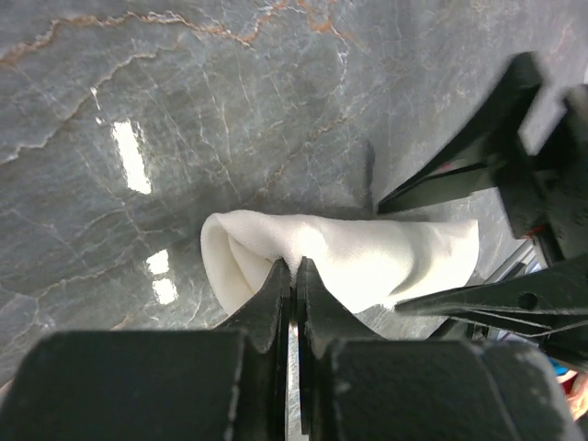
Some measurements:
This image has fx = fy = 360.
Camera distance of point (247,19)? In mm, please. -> 152
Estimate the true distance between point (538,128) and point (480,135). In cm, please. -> 35.8
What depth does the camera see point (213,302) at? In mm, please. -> 179
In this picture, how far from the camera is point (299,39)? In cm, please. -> 17.3
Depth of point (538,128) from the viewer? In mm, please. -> 464
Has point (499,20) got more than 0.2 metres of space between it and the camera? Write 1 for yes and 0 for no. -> 1
